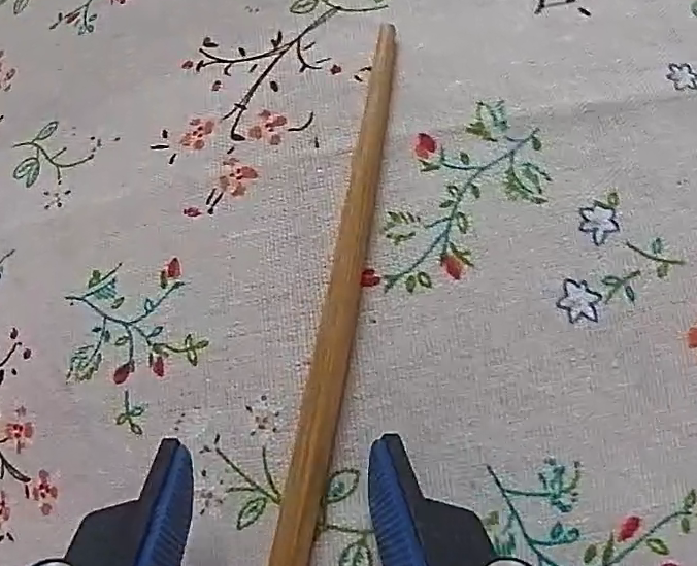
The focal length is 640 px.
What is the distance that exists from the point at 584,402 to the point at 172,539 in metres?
0.082

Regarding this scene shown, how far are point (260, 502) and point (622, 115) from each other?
119 millimetres

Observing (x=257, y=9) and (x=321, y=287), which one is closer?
(x=321, y=287)

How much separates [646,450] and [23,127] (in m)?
0.195

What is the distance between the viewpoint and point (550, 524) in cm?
11.4

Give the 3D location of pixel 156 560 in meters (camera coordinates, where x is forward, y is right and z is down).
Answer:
(0.085, -0.028, 0.041)

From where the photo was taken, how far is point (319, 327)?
13.7 centimetres

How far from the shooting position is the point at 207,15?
174mm

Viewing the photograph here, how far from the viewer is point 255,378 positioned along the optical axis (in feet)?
0.449

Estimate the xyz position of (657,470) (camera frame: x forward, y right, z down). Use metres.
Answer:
(0.112, 0.062, 0.036)

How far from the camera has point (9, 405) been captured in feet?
0.493

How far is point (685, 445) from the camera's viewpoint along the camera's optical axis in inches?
4.40

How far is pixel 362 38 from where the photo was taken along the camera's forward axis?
0.159m

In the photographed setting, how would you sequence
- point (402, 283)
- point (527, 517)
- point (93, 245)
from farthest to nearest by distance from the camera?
point (93, 245), point (402, 283), point (527, 517)

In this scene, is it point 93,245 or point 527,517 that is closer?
point 527,517

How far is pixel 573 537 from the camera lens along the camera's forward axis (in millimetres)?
112

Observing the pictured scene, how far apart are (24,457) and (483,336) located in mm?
117
